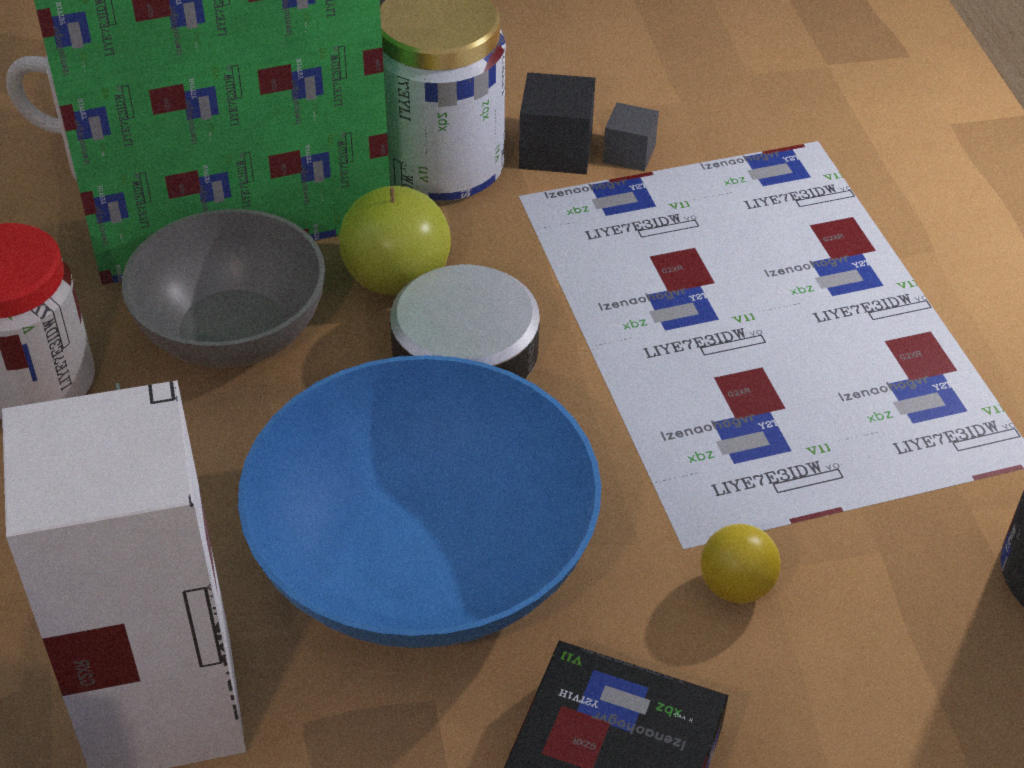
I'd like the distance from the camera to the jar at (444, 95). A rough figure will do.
0.95 metres

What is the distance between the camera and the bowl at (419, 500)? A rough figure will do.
0.84 metres

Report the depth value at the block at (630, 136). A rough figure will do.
1.03 metres

